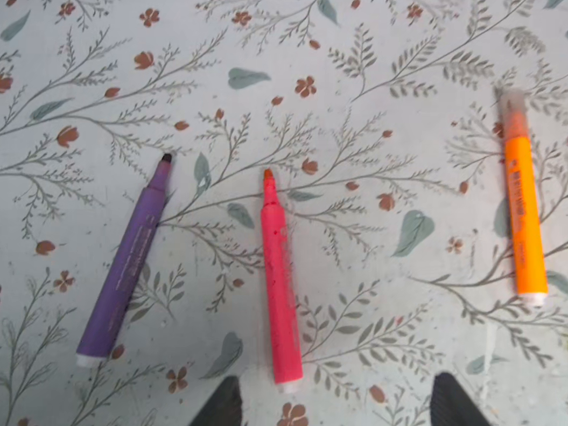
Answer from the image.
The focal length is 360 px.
> Robot hand: nearer to the translucent cap or to the purple pen at column 126, row 256?
the purple pen
> Sideways adjustment for the orange pen at column 525, row 210, in centimeters?
11.7 cm to the right
> What's the fingertip-to-target distance if the target is the red-pink pen at column 280, row 277, in centimeters?
11.9 cm
> Moving forward 7 cm along where it's aimed, does the hand stay short of the orange pen at column 525, row 210?
yes
